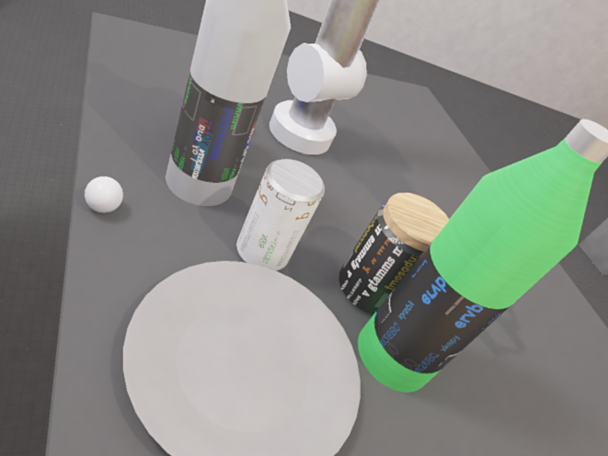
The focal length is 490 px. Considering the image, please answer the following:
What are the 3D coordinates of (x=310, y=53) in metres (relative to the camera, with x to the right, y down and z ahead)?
(0.009, -0.245, 0.687)

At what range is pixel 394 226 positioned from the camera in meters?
0.511

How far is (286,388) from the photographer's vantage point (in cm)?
47.4

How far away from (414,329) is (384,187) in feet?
1.182

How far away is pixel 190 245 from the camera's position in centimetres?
55.9

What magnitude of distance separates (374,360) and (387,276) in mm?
90

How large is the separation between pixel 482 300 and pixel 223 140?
313 mm

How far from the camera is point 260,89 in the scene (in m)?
0.517

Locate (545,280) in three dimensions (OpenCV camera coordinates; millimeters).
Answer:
(370, 81, 771)

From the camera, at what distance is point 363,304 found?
1.881 ft

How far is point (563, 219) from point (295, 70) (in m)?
0.460

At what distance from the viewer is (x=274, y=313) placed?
1.734 ft

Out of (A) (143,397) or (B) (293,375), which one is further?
(B) (293,375)

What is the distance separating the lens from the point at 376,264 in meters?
0.537

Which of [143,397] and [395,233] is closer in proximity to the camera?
[143,397]

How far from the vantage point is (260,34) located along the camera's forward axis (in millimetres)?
463

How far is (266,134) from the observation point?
77.5 cm

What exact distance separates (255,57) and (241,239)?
0.202 metres

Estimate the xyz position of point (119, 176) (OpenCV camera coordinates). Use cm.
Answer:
(-22.8, -6.4, 59.4)

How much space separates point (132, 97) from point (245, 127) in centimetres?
26.6
